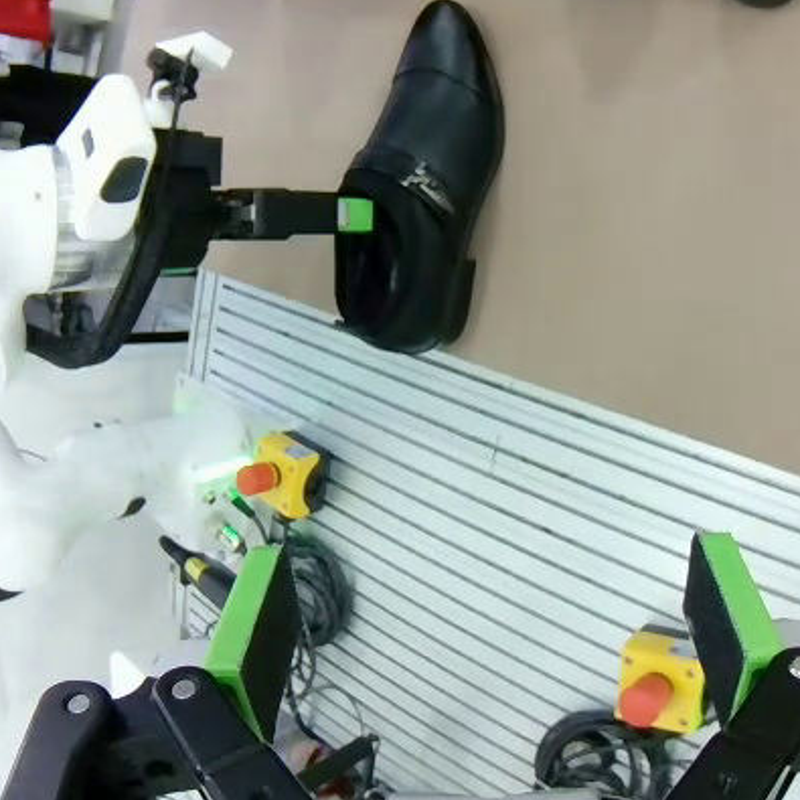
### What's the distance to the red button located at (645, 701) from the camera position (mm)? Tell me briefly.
Estimated at 543 mm.

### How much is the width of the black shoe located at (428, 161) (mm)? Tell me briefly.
roughly 99 mm

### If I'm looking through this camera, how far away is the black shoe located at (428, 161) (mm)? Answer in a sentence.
The depth is 504 mm.

